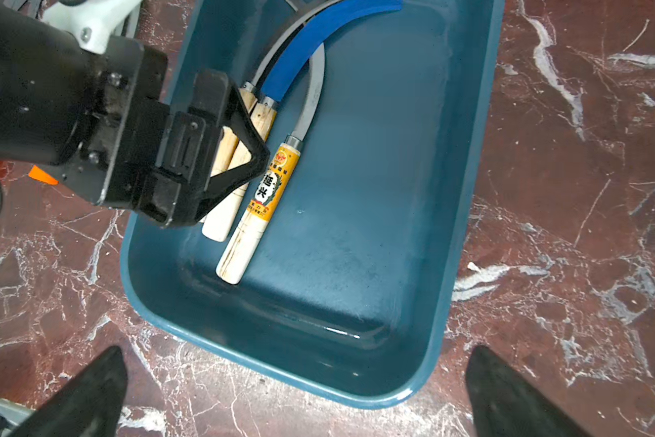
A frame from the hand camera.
To be in line with the teal tray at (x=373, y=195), the fingertips should slide 71 millimetres to the right.
Relative to the camera, the teal tray sits at a depth of 313 millimetres.
